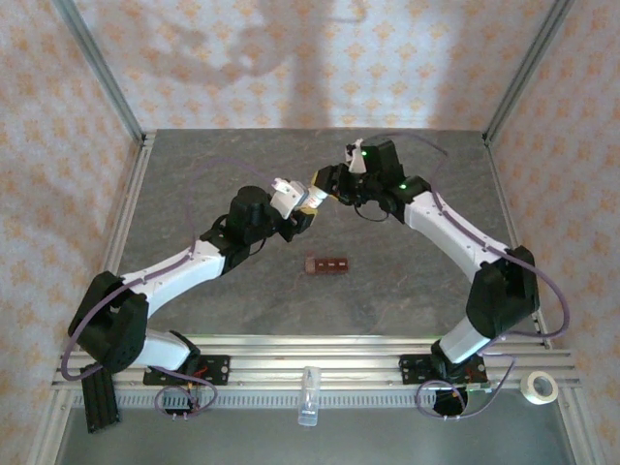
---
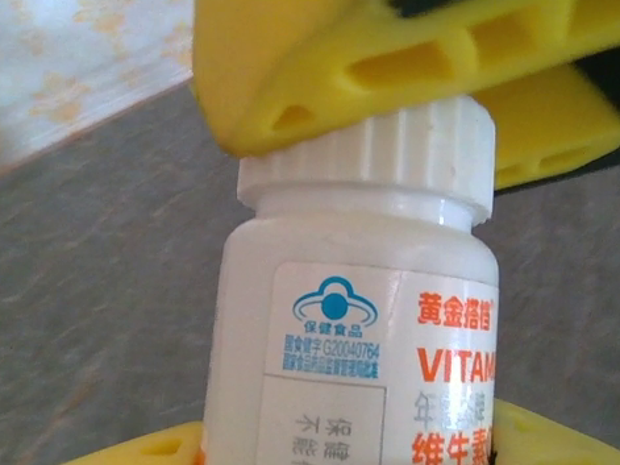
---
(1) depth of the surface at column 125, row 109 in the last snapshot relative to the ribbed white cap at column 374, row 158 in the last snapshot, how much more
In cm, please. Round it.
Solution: 48 centimetres
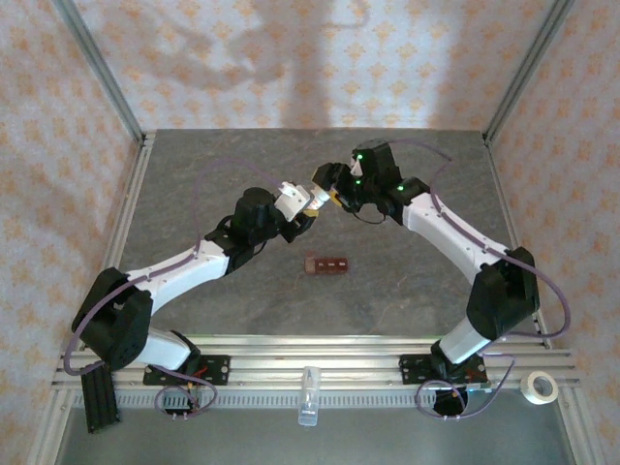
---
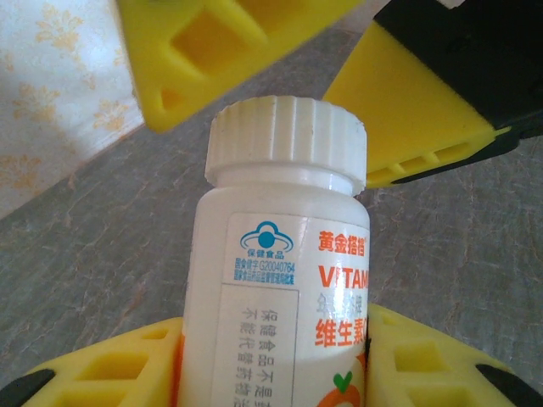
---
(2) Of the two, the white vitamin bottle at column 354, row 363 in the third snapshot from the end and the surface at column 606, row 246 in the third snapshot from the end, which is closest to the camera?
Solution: the white vitamin bottle at column 354, row 363 in the third snapshot from the end
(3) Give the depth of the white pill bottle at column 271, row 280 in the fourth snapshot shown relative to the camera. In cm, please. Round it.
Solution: 6 centimetres
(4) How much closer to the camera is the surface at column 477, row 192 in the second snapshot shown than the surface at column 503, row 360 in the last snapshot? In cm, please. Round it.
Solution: 17 centimetres
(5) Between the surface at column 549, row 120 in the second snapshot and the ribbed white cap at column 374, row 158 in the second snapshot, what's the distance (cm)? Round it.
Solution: 5 centimetres
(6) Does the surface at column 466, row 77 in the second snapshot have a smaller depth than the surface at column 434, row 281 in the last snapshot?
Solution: yes
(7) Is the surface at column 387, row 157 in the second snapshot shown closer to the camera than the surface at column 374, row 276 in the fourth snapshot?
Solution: yes
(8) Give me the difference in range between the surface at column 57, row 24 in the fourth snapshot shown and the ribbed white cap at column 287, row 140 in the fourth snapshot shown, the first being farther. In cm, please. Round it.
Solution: 33 centimetres
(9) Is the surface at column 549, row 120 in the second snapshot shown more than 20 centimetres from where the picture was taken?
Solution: no
